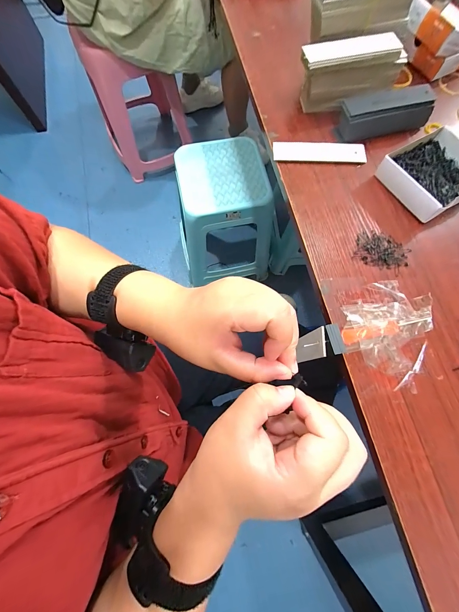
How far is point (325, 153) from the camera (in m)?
0.341
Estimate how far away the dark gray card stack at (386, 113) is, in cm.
34.4
